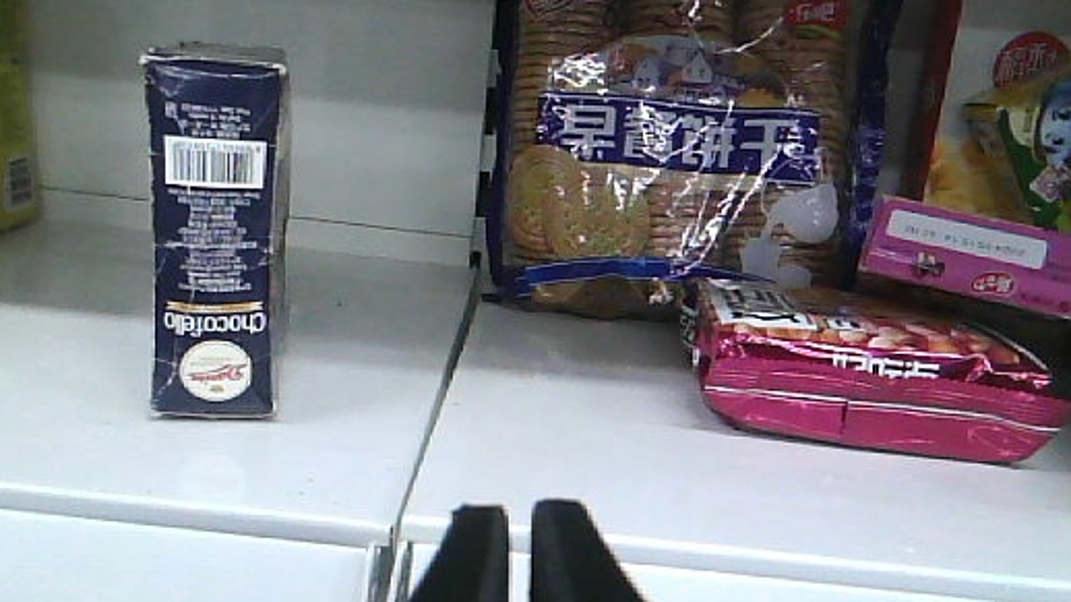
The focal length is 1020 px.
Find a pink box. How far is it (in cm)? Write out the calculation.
Position in the image: (999, 261)
Edge pixels: (971, 297), (988, 218)
Apparent span = √((988 - 971)² + (297 - 218)²) = 81 px
Actual span ≈ 3.2 cm
Depth = focal length × actual span / apparent span = 1020 × 3.2 / 81 = 40.3 cm
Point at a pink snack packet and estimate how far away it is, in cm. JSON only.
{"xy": [819, 365], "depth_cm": 36.1}
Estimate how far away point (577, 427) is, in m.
0.376
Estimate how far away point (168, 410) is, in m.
0.353
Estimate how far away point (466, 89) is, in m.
0.594
